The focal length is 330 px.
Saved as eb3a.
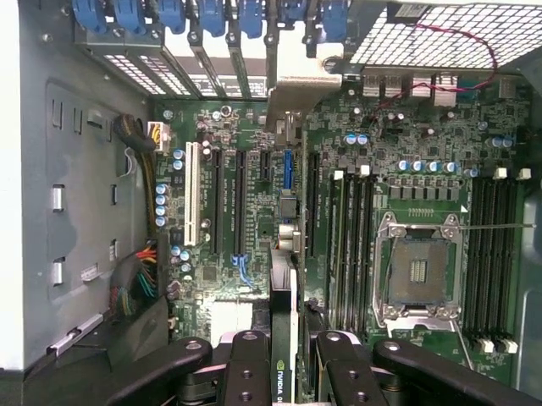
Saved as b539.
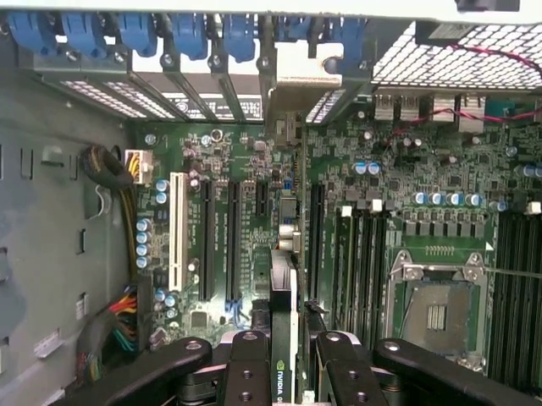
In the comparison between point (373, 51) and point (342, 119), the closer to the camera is point (373, 51).
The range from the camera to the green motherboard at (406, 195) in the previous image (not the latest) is 0.281 meters.
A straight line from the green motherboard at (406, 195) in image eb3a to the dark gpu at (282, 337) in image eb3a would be 0.201 meters long.
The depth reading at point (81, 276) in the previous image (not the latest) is 0.192 meters.
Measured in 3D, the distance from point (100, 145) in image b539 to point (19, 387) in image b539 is 0.135 meters.
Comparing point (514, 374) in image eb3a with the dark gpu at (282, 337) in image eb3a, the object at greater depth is point (514, 374) in image eb3a.
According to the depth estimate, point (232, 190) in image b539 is 0.238 meters from the camera.
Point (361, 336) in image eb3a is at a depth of 0.290 meters.
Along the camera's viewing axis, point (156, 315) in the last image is 0.253 meters out.
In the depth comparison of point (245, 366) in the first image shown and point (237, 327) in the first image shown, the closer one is point (245, 366) in the first image shown.
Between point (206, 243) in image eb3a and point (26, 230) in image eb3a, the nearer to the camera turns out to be point (26, 230) in image eb3a.
